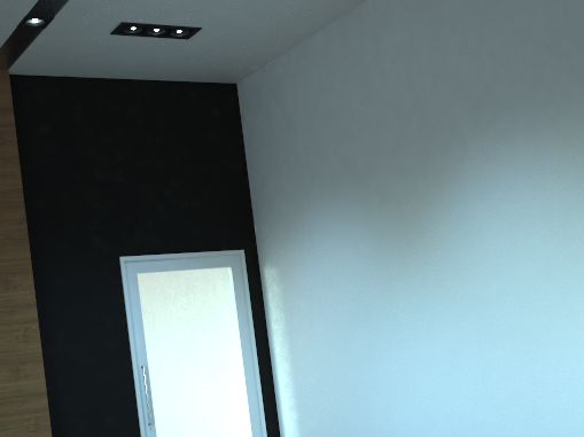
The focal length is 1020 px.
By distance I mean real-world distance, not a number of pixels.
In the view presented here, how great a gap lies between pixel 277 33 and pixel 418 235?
2.14 m

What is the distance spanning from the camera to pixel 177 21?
306 inches

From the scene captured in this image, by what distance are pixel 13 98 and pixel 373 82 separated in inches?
117

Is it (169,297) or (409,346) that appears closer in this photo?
(409,346)

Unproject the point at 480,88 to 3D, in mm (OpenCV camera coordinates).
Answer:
(1232, -840, 6759)

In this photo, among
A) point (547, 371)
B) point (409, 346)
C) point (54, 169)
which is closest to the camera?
point (547, 371)

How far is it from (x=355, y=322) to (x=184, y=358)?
5.58 ft

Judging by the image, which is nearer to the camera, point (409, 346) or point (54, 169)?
point (409, 346)

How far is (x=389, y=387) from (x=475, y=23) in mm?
2749

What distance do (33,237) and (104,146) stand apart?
104 cm

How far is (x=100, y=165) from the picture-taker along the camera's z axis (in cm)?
878

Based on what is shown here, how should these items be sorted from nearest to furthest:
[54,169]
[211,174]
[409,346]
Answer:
[409,346]
[54,169]
[211,174]

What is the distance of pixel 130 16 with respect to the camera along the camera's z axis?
298 inches

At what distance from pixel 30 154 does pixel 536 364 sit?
4.50 metres

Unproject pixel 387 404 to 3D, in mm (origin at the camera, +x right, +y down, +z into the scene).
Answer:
(735, 1431, 7732)

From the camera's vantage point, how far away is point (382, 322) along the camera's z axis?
7756 millimetres

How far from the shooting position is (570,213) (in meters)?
6.09

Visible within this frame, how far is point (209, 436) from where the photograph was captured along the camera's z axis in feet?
29.0

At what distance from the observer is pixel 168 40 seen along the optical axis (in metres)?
8.19

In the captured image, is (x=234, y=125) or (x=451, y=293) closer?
(x=451, y=293)

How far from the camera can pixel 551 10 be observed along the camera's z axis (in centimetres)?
621

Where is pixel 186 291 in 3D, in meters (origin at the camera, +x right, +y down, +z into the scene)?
(-0.93, 0.65, 8.99)

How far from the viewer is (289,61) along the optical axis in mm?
8800
